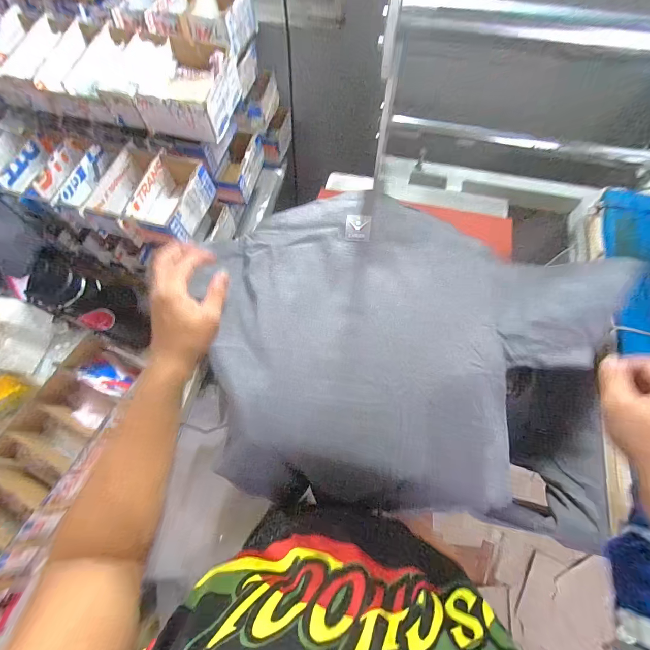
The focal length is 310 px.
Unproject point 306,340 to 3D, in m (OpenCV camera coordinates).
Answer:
(-0.031, 0.027, 0.522)

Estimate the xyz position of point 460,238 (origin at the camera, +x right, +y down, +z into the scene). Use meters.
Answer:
(0.229, -0.146, 0.526)

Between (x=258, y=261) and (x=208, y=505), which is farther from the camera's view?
(x=208, y=505)

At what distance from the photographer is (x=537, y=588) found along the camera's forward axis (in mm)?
1125

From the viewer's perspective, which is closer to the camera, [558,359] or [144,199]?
[558,359]

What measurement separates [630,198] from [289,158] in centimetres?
79.9

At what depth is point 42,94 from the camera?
23.19 inches

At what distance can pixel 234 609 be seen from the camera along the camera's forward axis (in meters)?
0.217

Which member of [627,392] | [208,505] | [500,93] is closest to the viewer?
[627,392]

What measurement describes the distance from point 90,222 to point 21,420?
40.2 cm

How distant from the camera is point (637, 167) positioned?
0.688 m

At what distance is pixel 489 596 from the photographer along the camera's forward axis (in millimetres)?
1141

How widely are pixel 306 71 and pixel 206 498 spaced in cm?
125.8

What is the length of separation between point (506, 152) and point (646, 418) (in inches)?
29.77

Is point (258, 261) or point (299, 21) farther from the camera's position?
point (299, 21)

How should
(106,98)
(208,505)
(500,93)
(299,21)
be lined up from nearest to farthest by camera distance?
1. (106,98)
2. (299,21)
3. (500,93)
4. (208,505)

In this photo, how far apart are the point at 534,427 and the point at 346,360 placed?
0.395m

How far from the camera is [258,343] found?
0.552 m

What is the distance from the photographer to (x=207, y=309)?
359 mm

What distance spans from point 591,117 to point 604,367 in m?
0.710

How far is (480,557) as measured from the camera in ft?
3.916

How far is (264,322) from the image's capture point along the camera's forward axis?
0.560 meters

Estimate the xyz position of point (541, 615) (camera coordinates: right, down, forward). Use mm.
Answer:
(762, 1024, 1095)
